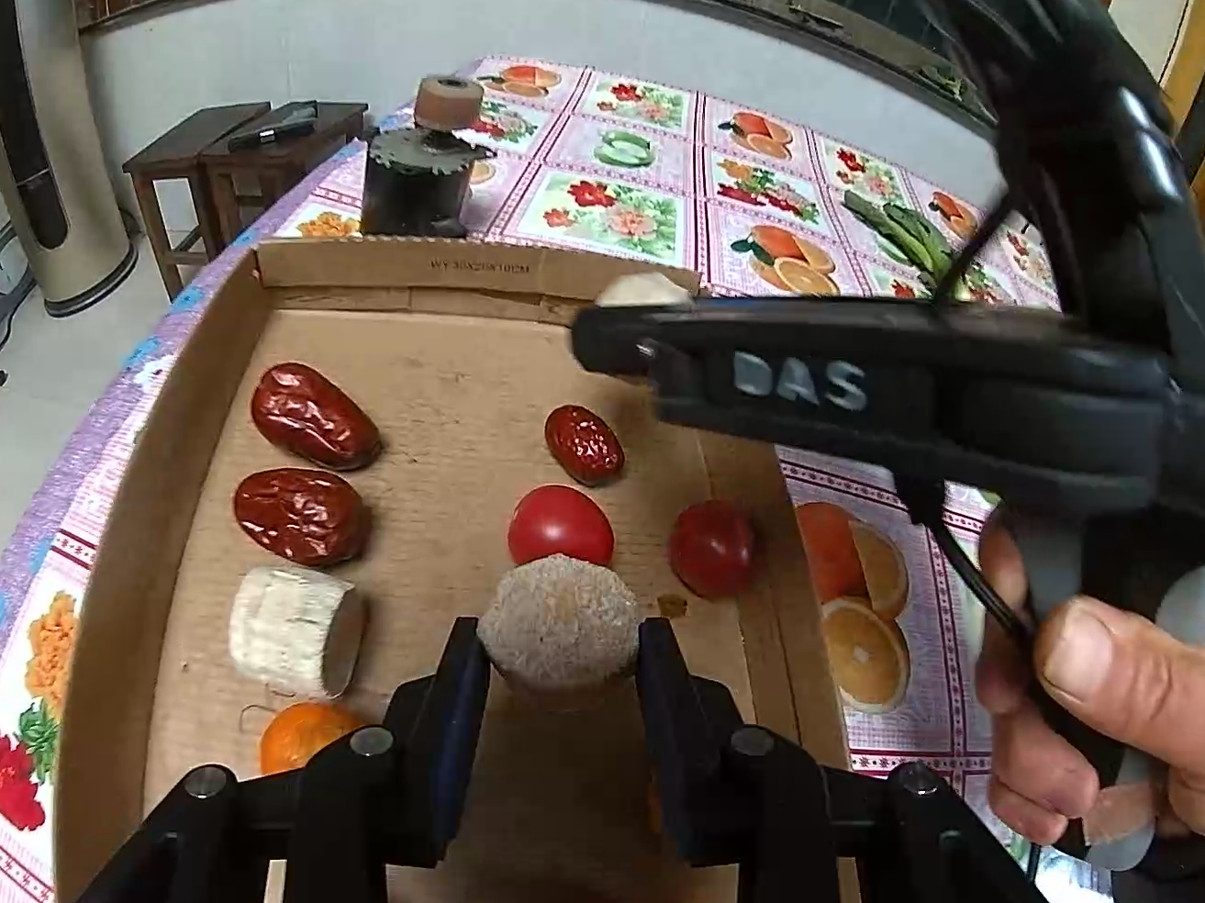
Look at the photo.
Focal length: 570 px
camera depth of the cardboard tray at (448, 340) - 23 centimeters.
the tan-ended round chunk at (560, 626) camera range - 11 centimeters.
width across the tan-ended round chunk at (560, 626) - 3 centimeters.
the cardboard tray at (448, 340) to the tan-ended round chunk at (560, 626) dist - 16 centimeters.
